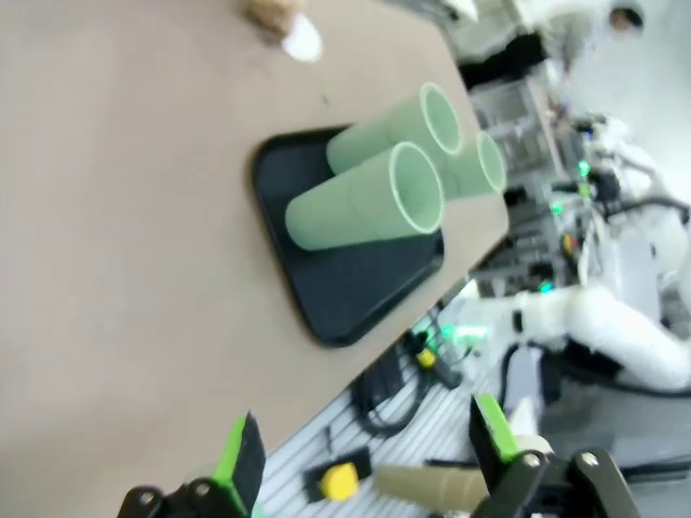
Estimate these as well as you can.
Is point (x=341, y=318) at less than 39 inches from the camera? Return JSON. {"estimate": true}
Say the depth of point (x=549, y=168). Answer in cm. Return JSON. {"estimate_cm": 212.1}
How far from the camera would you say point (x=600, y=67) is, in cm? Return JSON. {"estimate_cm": 365.3}
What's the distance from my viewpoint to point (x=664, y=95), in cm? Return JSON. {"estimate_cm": 322.2}
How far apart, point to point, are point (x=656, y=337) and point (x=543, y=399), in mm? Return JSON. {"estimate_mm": 1861}
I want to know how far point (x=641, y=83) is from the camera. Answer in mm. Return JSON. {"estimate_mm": 3377}
